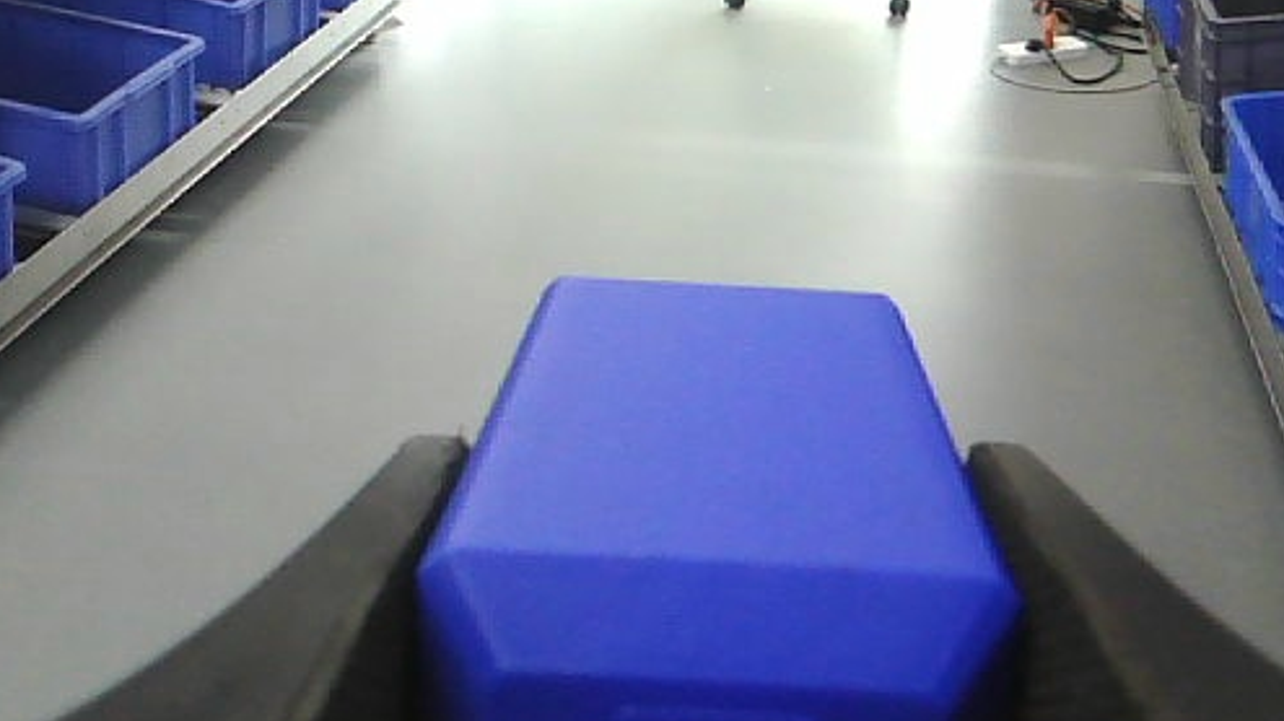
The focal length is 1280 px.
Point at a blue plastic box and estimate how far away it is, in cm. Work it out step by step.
Position in the image: (719, 600)
Edge pixels: (418, 579), (1007, 579)
Size in the image = 1007 - 418 = 589 px
True size ~ 4.3 cm
Depth = focal length * true size / size in the image = 1280 * 4.3 / 589 = 9.3 cm
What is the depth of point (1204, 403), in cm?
184.2
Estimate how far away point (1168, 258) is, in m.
2.214
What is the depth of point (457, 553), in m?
0.094
